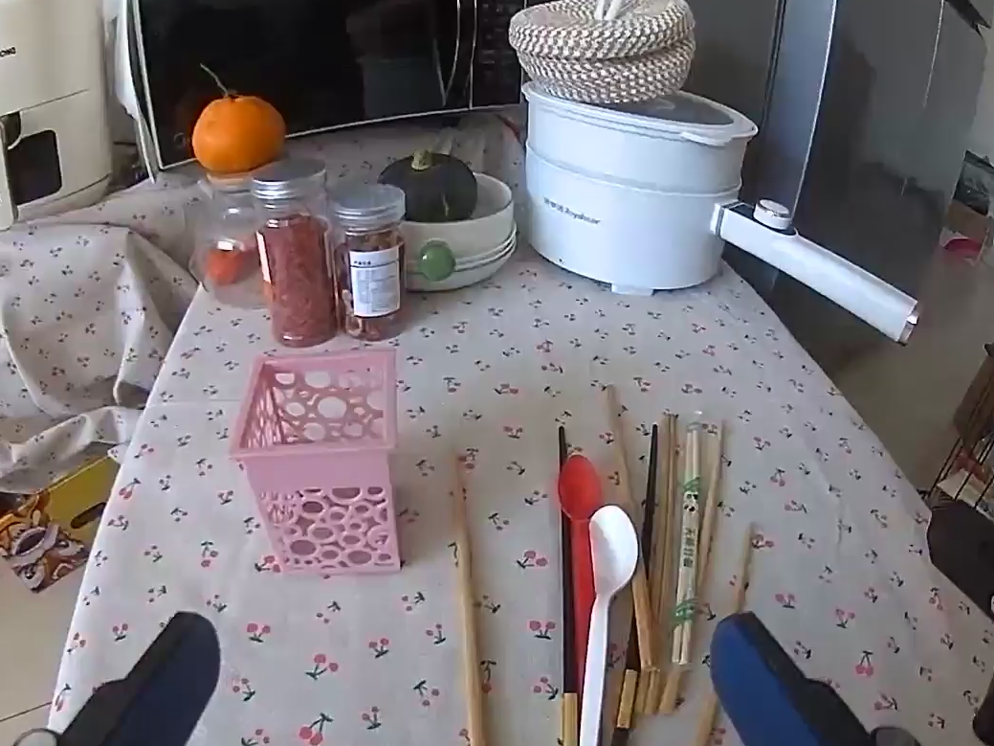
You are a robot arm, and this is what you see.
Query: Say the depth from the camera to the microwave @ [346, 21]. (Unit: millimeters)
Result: 494 mm
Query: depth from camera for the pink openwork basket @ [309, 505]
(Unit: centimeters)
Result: 28.2 cm
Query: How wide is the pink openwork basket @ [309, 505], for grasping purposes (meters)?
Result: 0.067 m
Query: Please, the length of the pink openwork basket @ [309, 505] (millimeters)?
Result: 118 mm
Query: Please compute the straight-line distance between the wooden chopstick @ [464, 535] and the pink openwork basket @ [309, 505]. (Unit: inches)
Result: 3.8 in
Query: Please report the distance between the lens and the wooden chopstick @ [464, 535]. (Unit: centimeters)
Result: 33.8 cm
